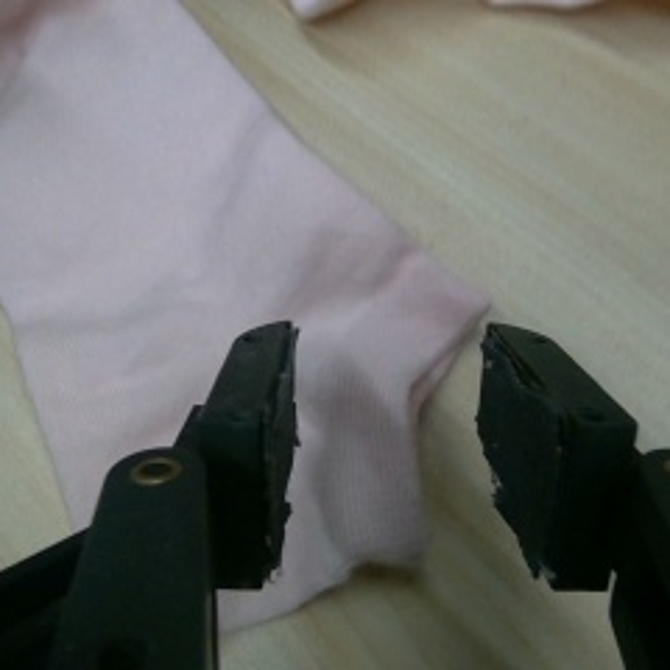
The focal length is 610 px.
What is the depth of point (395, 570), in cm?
11.6
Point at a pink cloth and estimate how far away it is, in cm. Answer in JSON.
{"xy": [157, 227], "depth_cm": 14.4}
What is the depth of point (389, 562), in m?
0.12
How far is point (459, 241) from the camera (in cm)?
13.7
